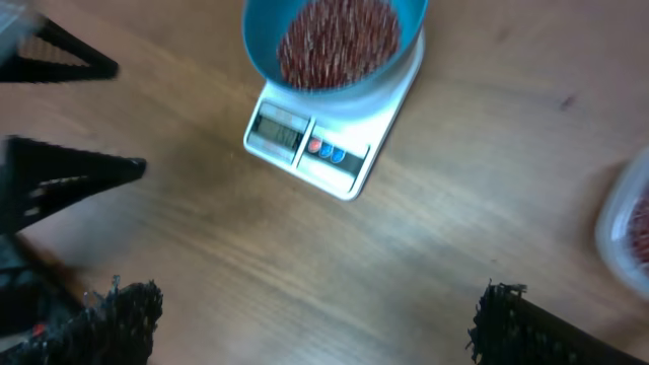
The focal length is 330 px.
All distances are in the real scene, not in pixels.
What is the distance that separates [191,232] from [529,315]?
407mm

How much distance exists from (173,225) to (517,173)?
0.402m

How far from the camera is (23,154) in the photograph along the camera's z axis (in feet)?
0.529

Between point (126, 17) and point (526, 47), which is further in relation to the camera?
point (126, 17)

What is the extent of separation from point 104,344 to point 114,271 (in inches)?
17.99

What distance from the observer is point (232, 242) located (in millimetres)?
396

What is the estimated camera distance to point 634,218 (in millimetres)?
242

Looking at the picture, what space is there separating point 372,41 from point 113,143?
0.407 m

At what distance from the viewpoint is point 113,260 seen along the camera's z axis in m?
0.454

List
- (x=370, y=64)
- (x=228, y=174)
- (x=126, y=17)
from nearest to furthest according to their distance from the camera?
(x=370, y=64) → (x=228, y=174) → (x=126, y=17)

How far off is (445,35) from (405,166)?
149mm

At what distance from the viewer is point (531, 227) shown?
0.979 feet

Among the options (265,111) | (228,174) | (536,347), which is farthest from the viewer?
(228,174)

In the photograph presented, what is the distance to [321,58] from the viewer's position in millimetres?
326

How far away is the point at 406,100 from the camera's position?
355mm

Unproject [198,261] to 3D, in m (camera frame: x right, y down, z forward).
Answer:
(-0.154, 0.100, 0.408)

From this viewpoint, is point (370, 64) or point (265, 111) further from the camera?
point (265, 111)

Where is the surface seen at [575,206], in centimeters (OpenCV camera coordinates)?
(22.6, 2.3, 29.0)

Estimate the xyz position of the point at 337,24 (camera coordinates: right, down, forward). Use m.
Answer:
(0.016, -0.159, 0.333)

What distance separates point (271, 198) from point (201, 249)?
11.4cm

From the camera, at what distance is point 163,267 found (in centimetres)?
42.4

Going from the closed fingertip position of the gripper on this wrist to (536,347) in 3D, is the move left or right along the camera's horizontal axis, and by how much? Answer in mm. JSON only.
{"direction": "right", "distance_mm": 47}

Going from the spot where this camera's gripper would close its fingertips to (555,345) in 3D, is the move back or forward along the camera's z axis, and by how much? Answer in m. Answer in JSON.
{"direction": "back", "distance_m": 0.030}

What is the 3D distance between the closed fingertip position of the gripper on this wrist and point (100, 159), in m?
0.175

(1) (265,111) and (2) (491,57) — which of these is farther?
(1) (265,111)

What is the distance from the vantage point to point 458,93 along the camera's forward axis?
1.111 feet

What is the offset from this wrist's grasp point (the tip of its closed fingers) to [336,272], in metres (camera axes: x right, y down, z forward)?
(0.016, 0.062, 0.255)
